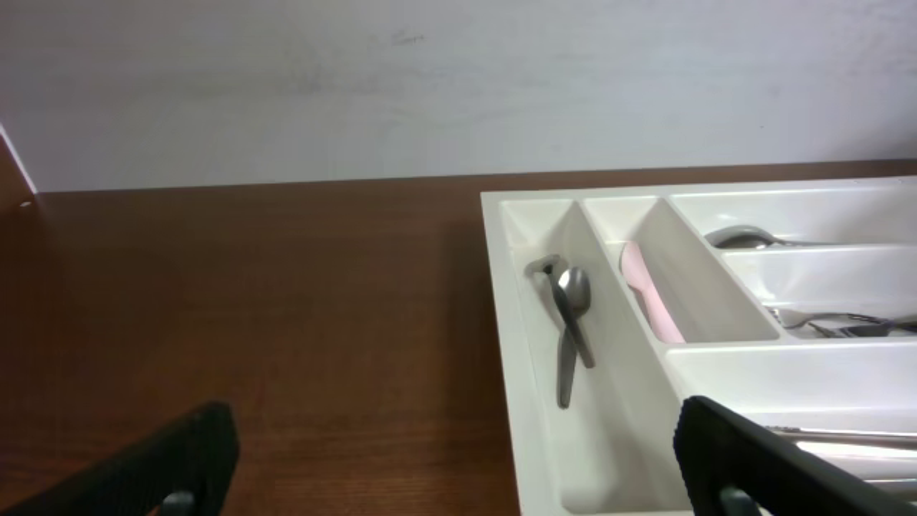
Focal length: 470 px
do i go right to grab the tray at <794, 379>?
yes

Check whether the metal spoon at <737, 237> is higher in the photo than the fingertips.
yes

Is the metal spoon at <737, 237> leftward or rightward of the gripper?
right

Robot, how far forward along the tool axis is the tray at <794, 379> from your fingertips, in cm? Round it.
~15 centimeters

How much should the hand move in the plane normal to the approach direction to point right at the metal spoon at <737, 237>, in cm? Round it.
right: 27 centimeters, down: 10 centimeters

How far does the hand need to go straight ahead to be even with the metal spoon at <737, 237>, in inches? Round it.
~13 inches

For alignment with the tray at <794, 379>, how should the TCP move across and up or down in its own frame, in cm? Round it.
right: 21 centimeters, down: 12 centimeters

